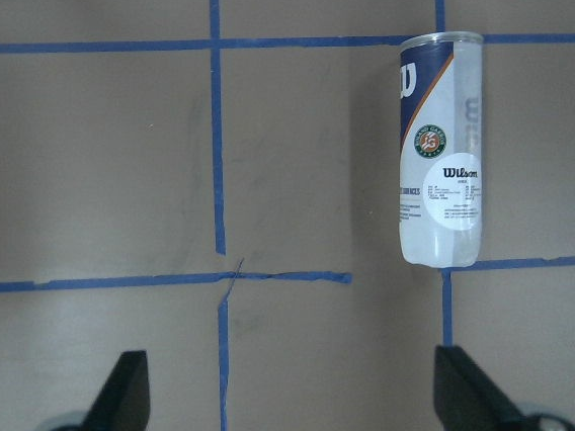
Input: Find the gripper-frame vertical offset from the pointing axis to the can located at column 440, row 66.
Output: Up 0.141 meters.
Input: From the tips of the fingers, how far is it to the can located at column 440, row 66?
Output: Around 0.348 meters.
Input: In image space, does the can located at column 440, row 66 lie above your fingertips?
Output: Yes.
